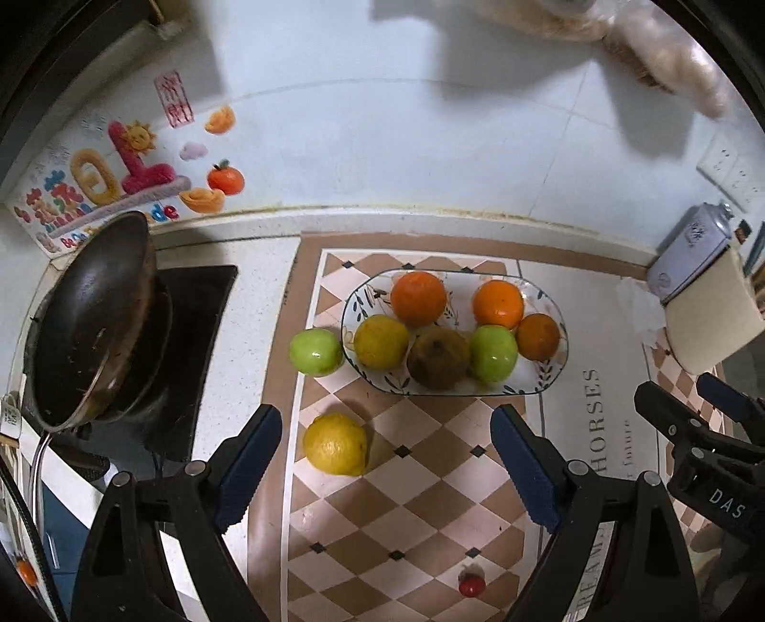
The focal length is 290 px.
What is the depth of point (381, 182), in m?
0.35
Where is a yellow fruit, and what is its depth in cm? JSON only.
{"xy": [333, 441], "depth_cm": 24.3}
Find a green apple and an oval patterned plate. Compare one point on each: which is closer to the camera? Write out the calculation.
Green apple: pixel (492, 344), depth ~ 28.3 cm
Oval patterned plate: pixel (370, 299), depth ~ 35.5 cm
Depths: 28.3 < 35.5
Closer to the camera: green apple
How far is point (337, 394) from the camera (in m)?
0.32
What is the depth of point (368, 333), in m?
0.29
